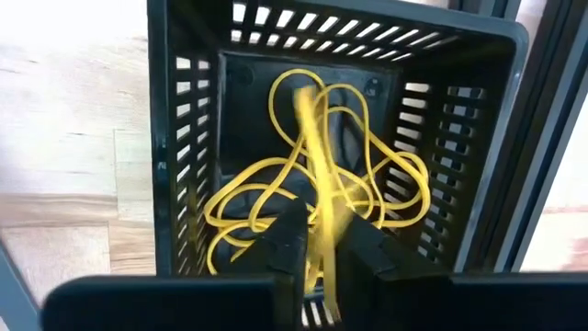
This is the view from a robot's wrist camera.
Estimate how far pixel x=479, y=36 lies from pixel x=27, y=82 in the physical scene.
16.6 cm.
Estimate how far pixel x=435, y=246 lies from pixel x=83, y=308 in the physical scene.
12.7 cm.
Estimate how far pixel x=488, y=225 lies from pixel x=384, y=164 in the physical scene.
8.7 cm.
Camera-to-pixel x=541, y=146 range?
15.4 cm.
